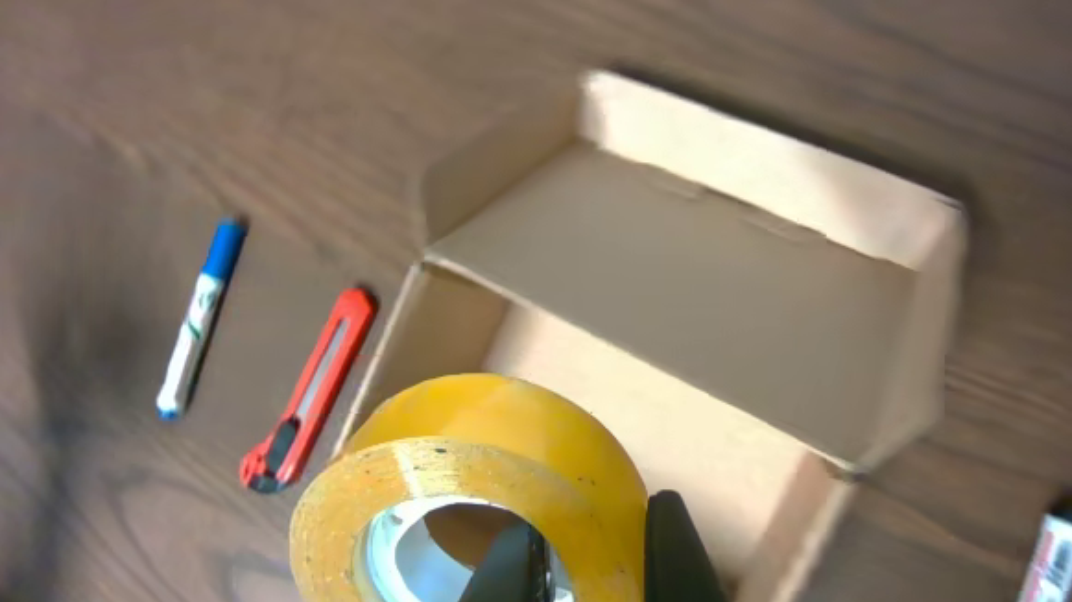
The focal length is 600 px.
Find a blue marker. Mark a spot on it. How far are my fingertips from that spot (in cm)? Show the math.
Where the fingertips would meet: at (583, 549), depth ~ 9.5 cm
Blue marker: at (231, 229), depth ~ 39.7 cm
Forward = object depth - fingertip depth = 39.7 - 9.5 = 30.2 cm
Right of the fingertips ~ -23.6 cm
Down from the fingertips ~ -10.1 cm
Total distance = sqrt(forward**2 + right**2 + down**2) = sqrt(30.2**2 + (-23.6)**2 + (-10.1)**2) = 39.6 cm
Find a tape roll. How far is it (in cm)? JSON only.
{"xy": [476, 442], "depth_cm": 8.1}
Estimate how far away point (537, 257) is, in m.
0.267
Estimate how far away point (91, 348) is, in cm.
43.9
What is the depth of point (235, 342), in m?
0.404
